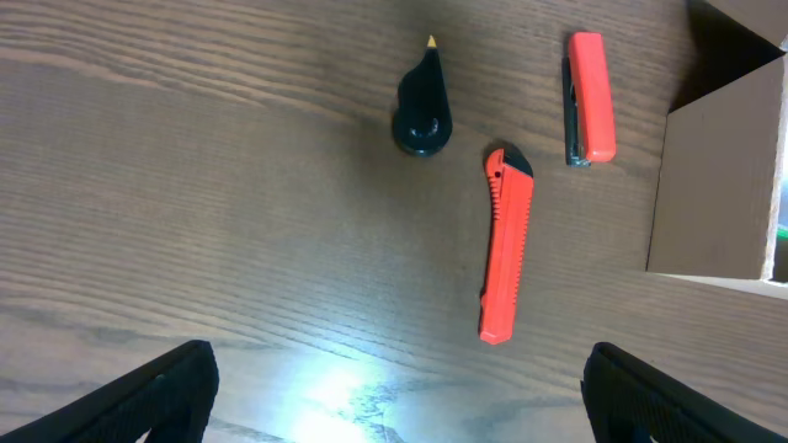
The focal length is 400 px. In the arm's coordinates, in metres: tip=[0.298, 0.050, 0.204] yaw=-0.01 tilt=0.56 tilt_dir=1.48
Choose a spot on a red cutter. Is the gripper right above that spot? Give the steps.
Red cutter: pixel (507, 167)
Going straight down, the gripper lands at: (382, 295)
Gap right in the image ≈ 0.095 m
Gap up in the image ≈ 0.098 m
Image right, in the arm's axes = (cos(yaw), sin(yaw)) = (cos(-0.01), sin(-0.01)) = (1.000, -0.010)
Image up, in the arm's axes = (-sin(yaw), cos(yaw)) = (0.010, 1.000)
Move = gap right · image right + gap up · image up = 0.095 · (1.000, -0.010) + 0.098 · (0.010, 1.000) = (0.096, 0.097) m
Target = tip + move = (0.298, 0.050) + (0.096, 0.097) = (0.394, 0.147) m
Distance to move = √(0.096² + 0.097²) = 0.136 m
Lined up (within 0.02 m)? 0.136 ≥ 0.02, so no
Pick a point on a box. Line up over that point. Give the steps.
Box: pixel (718, 247)
Going straight down, the gripper lands at: (382, 295)
Gap right in the image ≈ 0.218 m
Gap up in the image ≈ 0.035 m
Image right, in the arm's axes = (cos(yaw), sin(yaw)) = (cos(-0.01), sin(-0.01)) = (1.000, -0.010)
Image up, in the arm's axes = (-sin(yaw), cos(yaw)) = (0.010, 1.000)
Move = gap right · image right + gap up · image up = 0.218 · (1.000, -0.010) + 0.035 · (0.010, 1.000) = (0.218, 0.033) m
Target = tip + move = (0.298, 0.050) + (0.218, 0.033) = (0.516, 0.083) m
Distance to move = √(0.218² + 0.033²) = 0.220 m
Lined up before moving (within 0.02 m)? 0.220 ≥ 0.02, so no
